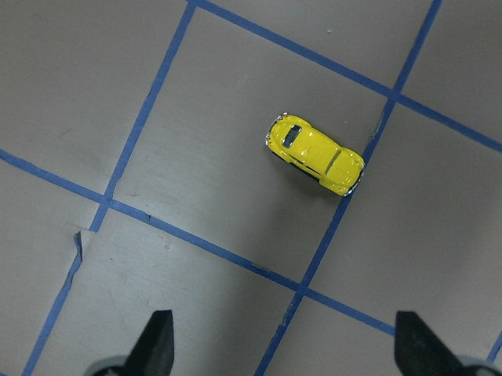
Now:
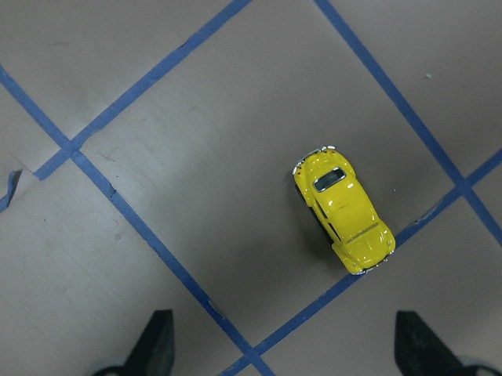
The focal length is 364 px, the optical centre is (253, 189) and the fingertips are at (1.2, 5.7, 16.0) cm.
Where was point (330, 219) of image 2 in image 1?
[306, 163]
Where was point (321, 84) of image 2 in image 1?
[257, 73]
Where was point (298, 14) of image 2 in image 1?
[219, 33]
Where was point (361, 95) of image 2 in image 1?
[288, 67]
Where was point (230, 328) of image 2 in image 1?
[277, 276]
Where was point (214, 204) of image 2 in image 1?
[223, 193]
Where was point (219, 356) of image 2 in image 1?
[279, 301]
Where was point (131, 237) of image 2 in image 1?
[176, 244]
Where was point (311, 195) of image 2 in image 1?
[286, 153]
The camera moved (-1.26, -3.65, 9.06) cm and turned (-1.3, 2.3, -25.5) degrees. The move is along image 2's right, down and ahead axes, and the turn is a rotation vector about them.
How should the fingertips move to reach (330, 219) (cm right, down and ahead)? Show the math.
In image 1: (306, 163)
Lens distortion: small
Corrected for the turn = (306, 163) rotated by (1.3, -2.3, 25.5) degrees = (299, 177)
Shift in y = 177 - 219 = -42 px
Pixels from centre = 177 - 189 = -12 px
Depth = (focal length * move down - pixels from centre * move ahead) / shift = (364 * (-3.65) - (-12) * 9.06) / (-42) = (-1328.6 - (-108.72)) / (-42) = -1219.88 / (-42) = 29.0 cm
Right of the camera = (x - centre x) * depth / focal length = (330 - 253) * 29.0 / 364 = 6.1 cm
Down from the camera = (y - centre y) * depth / focal length = (219 - 189) * 29.0 / 364 = 2.4 cm
From the fingertips = (right, down, depth) - fingertips = (6.1, 2.4, 29.0) - (1.2, 5.7, 16.0) = (4.9, -3.3, 13.0) cm
Between the fingers? no
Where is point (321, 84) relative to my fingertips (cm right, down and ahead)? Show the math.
In image 1: (257, 73)
Lens distortion: small
Corrected for the turn = (257, 73) rotated by (1.3, -2.3, 25.5) degrees = (294, 74)
Shift in x = 294 - 321 = -27 px
Pixels from centre = 294 - 253 = 41 px
Depth = (focal length * move right - pixels from centre * move ahead) / shift = (364 * (-1.26) - 41 * 9.06) / (-27) = (-458.64 - 371.46) / (-27) = -830.1 / (-27) = 30.7 cm
Right of the camera = (x - centre x) * depth / focal length = (321 - 253) * 30.7 / 364 = 5.7 cm
Down from the camera = (y - centre y) * depth / focal length = (84 - 189) * 30.7 / 364 = -8.9 cm
From the fingertips = (right, down, depth) - fingertips = (5.7, -8.9, 30.7) - (1.2, 5.7, 16.0) = (4.5, -14.6, 14.7) cm
Between the fingers? no
